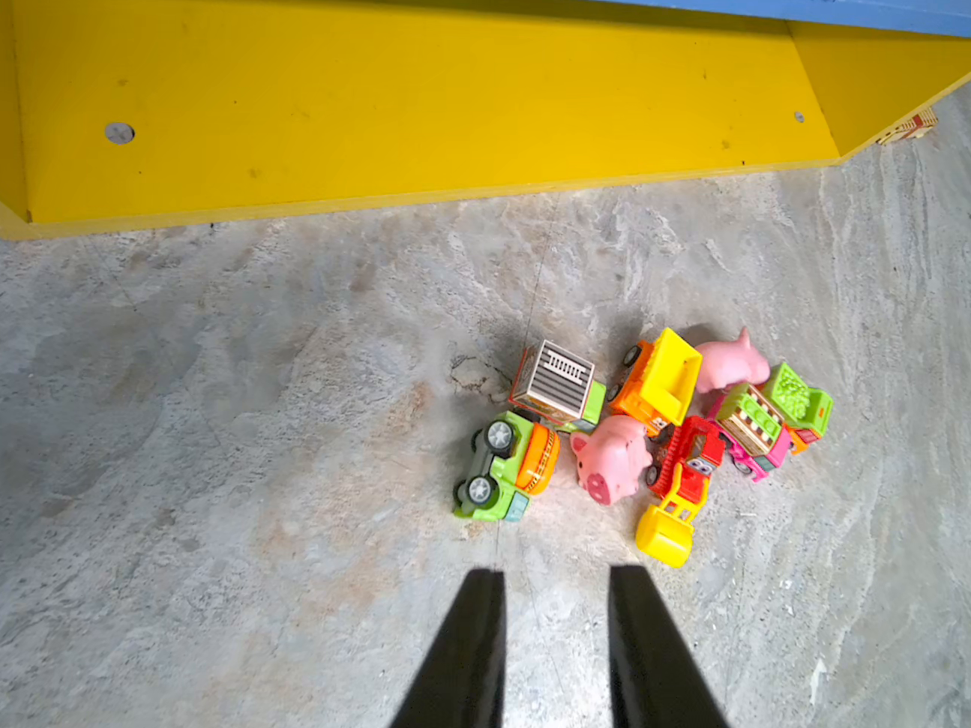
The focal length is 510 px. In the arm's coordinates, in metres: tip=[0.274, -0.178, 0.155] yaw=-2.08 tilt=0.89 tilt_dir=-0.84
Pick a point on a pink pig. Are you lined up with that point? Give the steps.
Pink pig: pixel (613, 454)
Spot straight below the gripper: (433, 543)
Gap right in the picture ≈ 0.073 m
Gap up in the picture ≈ 0.035 m
Picture right, in the arm's axes = (cos(yaw), sin(yaw)) = (cos(-2.08), sin(-2.08)) = (-0.487, -0.873)
Picture up, in the arm's axes = (-sin(yaw), cos(yaw)) = (0.873, -0.487)
Move = gap right · picture right + gap up · picture up = 0.073 · (-0.487, -0.873) + 0.035 · (0.873, -0.487) = (-0.005, -0.081) m
Goal = tip + move = (0.274, -0.178) + (-0.005, -0.081) = (0.269, -0.259) m
Distance to move = √((-0.005)² + (-0.081)²) = 0.081 m
Lined up (within 0.02 m)? 0.081 ≥ 0.02, so no
